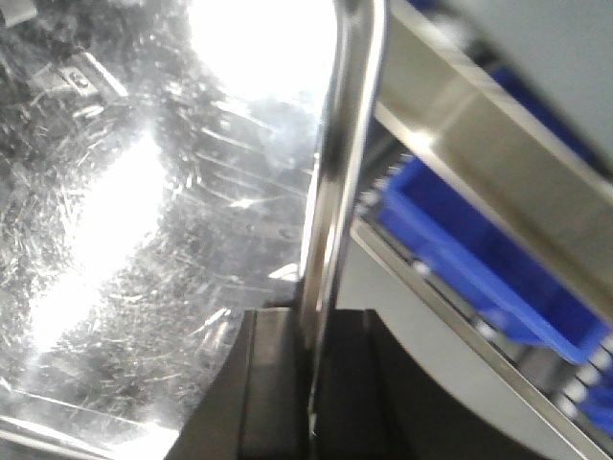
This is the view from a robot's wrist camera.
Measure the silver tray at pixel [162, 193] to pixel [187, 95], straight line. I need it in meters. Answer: 0.03 m.
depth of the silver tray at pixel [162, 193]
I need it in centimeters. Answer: 15 cm.
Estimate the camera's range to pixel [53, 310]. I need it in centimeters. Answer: 16 cm.
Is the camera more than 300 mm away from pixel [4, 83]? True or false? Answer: False.
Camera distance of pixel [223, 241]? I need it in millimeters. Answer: 148 mm.
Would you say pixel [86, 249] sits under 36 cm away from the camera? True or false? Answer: True.
